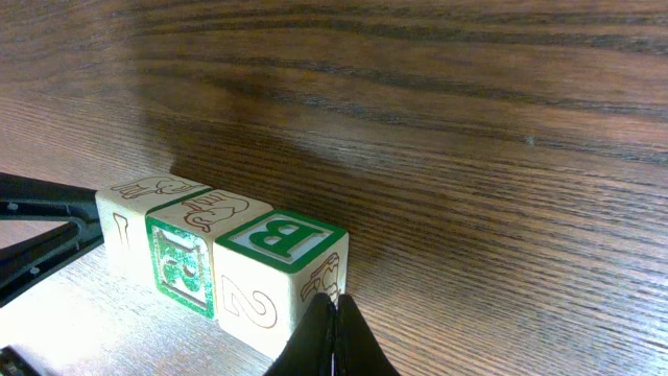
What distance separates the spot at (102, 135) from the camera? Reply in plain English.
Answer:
I'd say 17cm.
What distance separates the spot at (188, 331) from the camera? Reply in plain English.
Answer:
I'd say 18cm.
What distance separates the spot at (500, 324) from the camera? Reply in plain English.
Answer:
I'd say 9cm.
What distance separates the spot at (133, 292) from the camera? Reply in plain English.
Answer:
I'd say 20cm.
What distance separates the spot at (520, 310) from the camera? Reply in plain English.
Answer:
I'd say 9cm.
